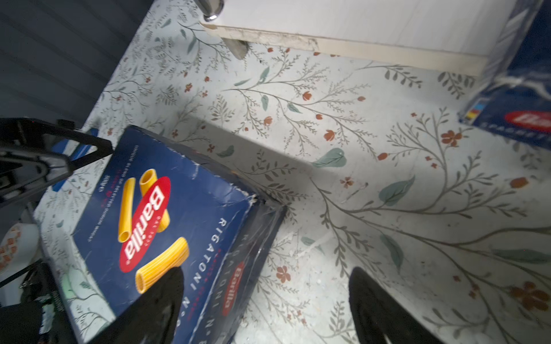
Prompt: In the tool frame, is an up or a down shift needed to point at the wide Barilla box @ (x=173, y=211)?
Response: For pointing at the wide Barilla box @ (x=173, y=211), the required vertical shift in the gripper's frame is down.

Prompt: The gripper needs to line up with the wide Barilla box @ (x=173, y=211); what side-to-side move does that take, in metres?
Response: The off-center distance of the wide Barilla box @ (x=173, y=211) from the gripper centerline is 0.079 m to the left.

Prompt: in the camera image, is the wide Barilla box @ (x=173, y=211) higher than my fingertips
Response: Yes.

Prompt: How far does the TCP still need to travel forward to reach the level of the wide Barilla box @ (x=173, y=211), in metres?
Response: Along the gripper's pointing direction, the wide Barilla box @ (x=173, y=211) lies ahead of the fingertips by 0.074 m.

